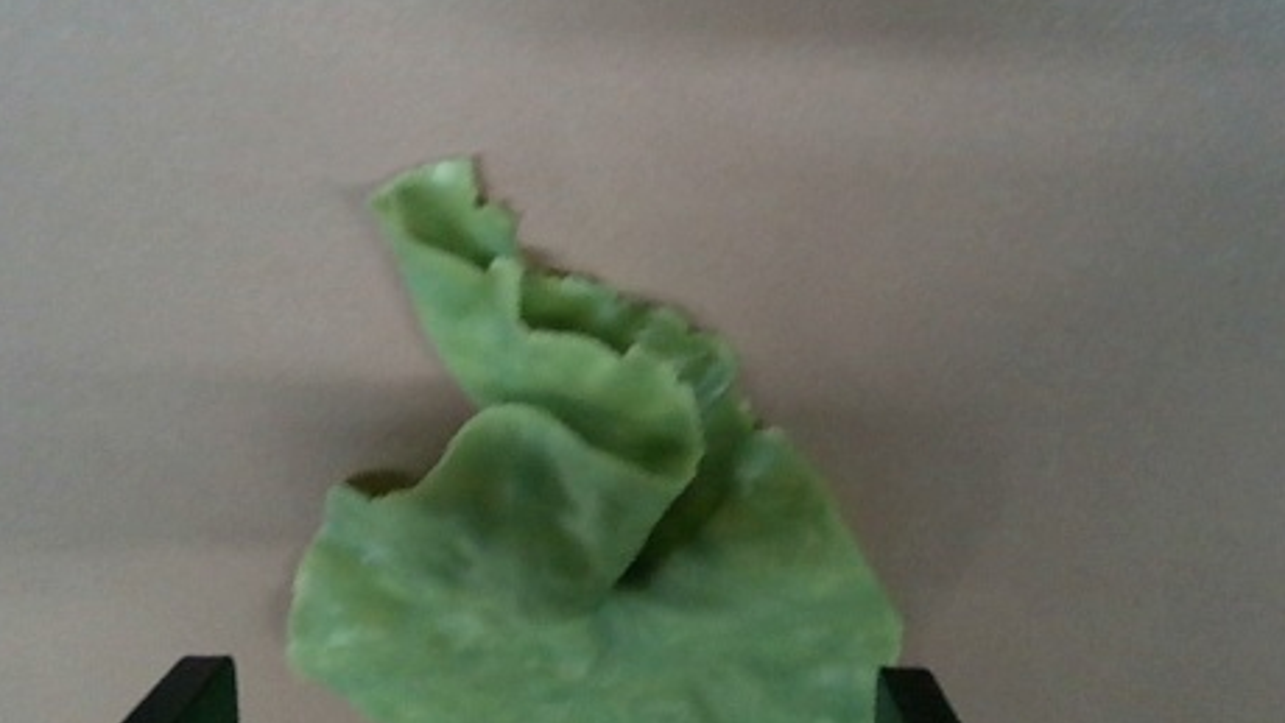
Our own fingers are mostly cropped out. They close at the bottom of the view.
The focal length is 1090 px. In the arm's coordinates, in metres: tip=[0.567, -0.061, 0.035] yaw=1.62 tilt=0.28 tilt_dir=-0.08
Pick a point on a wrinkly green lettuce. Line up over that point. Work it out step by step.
Wrinkly green lettuce: at (621, 612)
Spot straight below the gripper: (573, 603)
Error right in the picture ≈ 0.008 m
Error up in the picture ≈ -0.004 m
Picture right, in the arm's axes = (cos(yaw), sin(yaw)) = (cos(1.62), sin(1.62)) = (-0.049, 0.999)
Picture up, in the arm's axes = (-sin(yaw), cos(yaw)) = (-0.999, -0.049)
Move = error right * picture right + error up * picture up = 0.008 * (-0.049, 0.999) + (-0.004) * (-0.999, -0.049) = (0.004, 0.008) m
New position = tip + move = (0.567, -0.061) + (0.004, 0.008) = (0.571, -0.053) m
Length of the move = sqrt(0.004^2 + 0.008^2) = 0.009 m
Lined up before moving (within 0.02 m)? 0.009 < 0.02, so yes
